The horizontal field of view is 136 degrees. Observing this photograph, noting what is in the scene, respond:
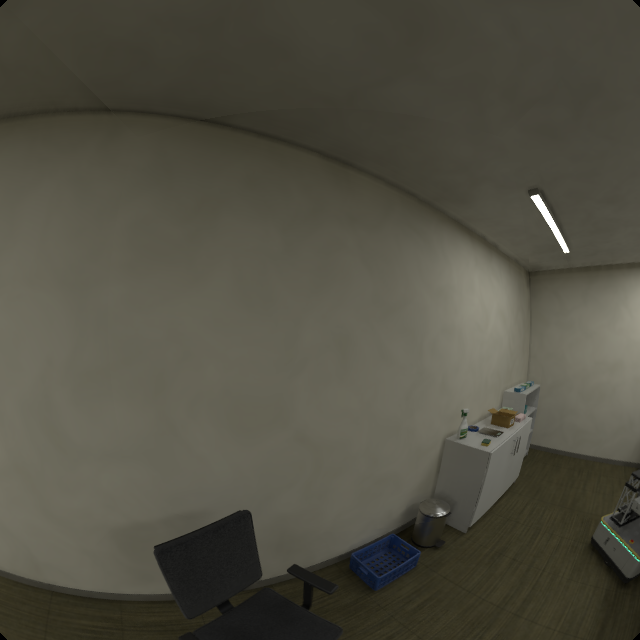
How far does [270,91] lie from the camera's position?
85.9 centimetres

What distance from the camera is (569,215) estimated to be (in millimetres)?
1423

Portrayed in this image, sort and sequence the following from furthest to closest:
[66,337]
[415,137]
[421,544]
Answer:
[421,544] → [415,137] → [66,337]

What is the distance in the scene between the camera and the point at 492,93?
0.678 m

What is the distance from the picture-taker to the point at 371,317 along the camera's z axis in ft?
4.990

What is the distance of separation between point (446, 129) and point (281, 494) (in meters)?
2.058

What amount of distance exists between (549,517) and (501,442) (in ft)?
3.669

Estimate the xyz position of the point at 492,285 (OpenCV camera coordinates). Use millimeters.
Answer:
(1807, -361, 2416)

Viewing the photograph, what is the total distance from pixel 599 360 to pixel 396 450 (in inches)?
128.95

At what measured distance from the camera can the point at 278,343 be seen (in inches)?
48.57

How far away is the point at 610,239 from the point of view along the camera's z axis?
1491 mm

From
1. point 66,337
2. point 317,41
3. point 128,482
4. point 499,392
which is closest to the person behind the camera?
point 317,41

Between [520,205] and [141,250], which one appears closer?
[141,250]

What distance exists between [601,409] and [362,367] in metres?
3.697

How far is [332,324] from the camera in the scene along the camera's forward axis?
1.385m

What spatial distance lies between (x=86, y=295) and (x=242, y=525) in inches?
42.78

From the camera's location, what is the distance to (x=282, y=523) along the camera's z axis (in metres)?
1.212

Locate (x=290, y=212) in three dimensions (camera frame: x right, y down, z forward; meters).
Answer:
(-0.147, -0.535, 1.266)

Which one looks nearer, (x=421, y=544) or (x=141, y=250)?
(x=141, y=250)

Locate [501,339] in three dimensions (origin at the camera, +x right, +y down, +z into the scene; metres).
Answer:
(2.026, 0.218, 2.539)

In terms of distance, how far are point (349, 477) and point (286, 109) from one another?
79.53 inches

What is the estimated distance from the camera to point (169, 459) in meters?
0.951

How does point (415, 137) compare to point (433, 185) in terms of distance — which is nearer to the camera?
point (415, 137)
